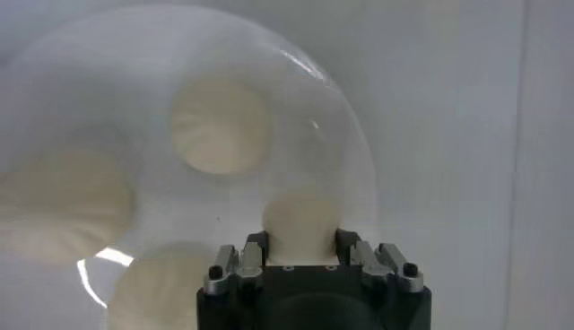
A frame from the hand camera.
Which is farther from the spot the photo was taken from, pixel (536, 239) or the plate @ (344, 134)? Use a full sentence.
Of the pair pixel (536, 239) and the plate @ (344, 134), the one farther out is pixel (536, 239).
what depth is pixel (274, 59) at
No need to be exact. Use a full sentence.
From the lens, pixel (274, 59) is about 250 millimetres away.
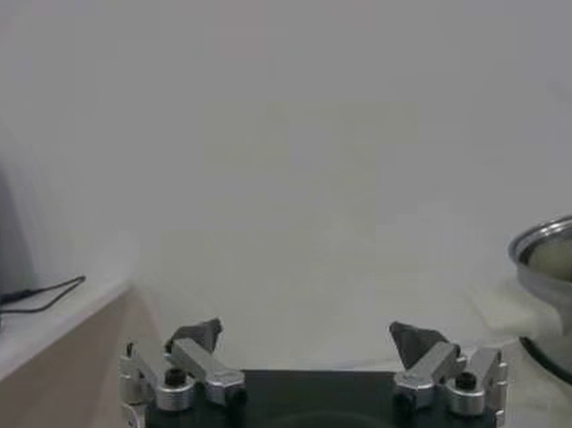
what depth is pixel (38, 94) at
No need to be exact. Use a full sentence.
From the lens, pixel (38, 94) is about 674 millimetres away.
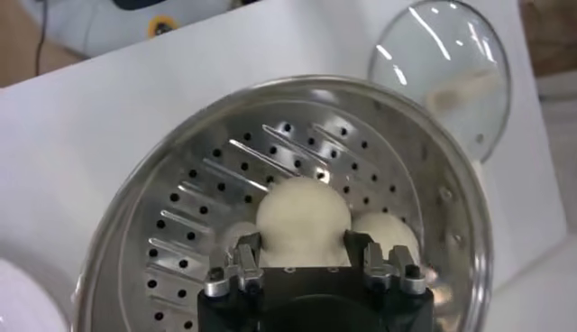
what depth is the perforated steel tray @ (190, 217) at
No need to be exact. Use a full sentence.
From the lens, the perforated steel tray @ (190, 217) is about 236 millimetres away.
